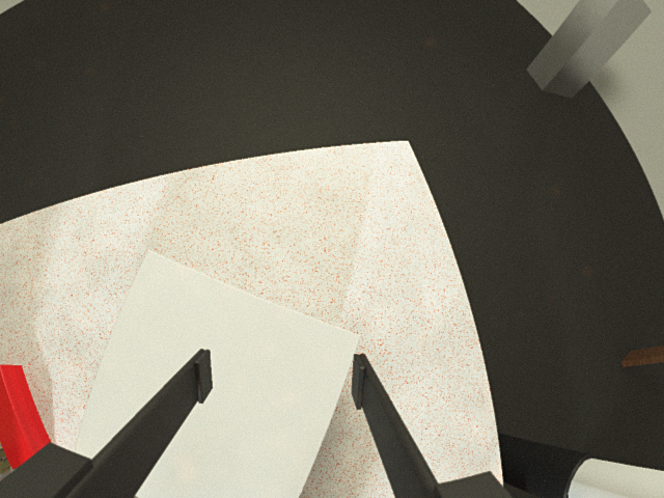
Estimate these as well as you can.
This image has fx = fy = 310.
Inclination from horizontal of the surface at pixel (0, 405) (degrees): 0
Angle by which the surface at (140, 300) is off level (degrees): 0
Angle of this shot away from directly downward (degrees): 21
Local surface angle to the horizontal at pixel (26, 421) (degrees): 90
